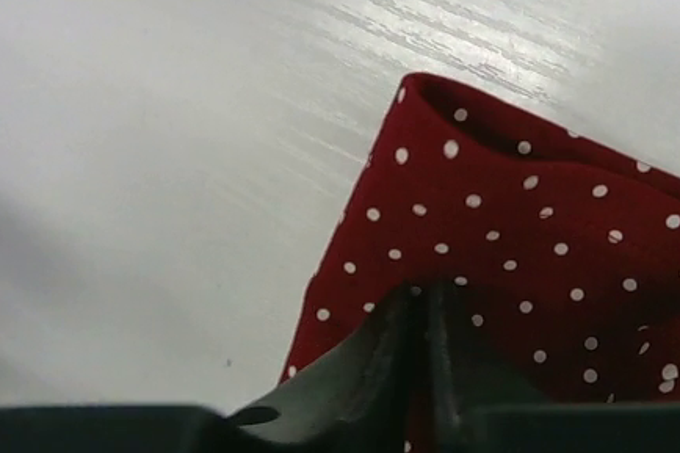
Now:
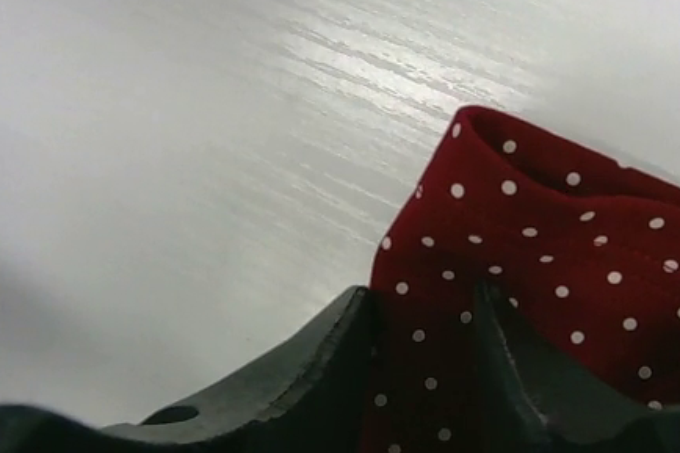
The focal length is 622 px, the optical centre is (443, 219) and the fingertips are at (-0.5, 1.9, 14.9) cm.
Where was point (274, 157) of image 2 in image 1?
[243, 109]
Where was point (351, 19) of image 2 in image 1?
out of view
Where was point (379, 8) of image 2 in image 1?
out of view
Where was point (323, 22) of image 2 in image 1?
out of view
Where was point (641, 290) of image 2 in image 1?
[587, 261]
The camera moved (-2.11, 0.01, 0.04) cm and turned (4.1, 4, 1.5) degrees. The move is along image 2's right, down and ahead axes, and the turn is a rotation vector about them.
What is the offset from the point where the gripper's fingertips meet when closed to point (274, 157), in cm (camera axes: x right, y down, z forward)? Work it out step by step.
Match in image 1: (243, 109)
Lens distortion: small
Corrected for the turn = (243, 109) rotated by (-4.1, -4, -1.5) degrees = (194, 158)
Disparity in x = 194 - 274 = -80 px
Pixels from centre = 194 - 443 = -249 px
Depth = (focal length · move right - pixels from centre · move ahead) / disparity = (622 · (-2.11) - (-249) · 0.04) / (-80) = (-1312.42 - (-9.96)) / (-80) = -1302.46 / (-80) = 16.3 cm
Right of the camera = (x - centre x) · depth / focal length = (274 - 443) · 16.3 / 622 = -4.4 cm
Down from the camera = (y - centre y) · depth / focal length = (157 - 219) · 16.3 / 622 = -1.6 cm
From the fingertips = (right, down, depth) - fingertips = (-4.4, -1.6, 16.3) - (-0.5, 1.9, 14.9) = (-3.9, -3.5, 1.4) cm
Is that point where the fingertips would close? no
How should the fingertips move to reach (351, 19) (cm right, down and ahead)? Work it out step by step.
Match in image 1: out of view, so can't triangulate
Estimated depth ≈ 14.9 cm
Right of the camera = (x - centre x) · depth / focal length = (351 - 443) · 14.9 / 622 = -2.2 cm
Down from the camera = (y - centre y) · depth / focal length = (19 - 219) · 14.9 / 622 = -4.8 cm
From the fingertips = (right, down, depth) - fingertips = (-2.2, -4.8, 14.9) - (-0.5, 1.9, 14.9) = (-1.7, -6.7, 0.0) cm
Is that point where the fingertips would close? no
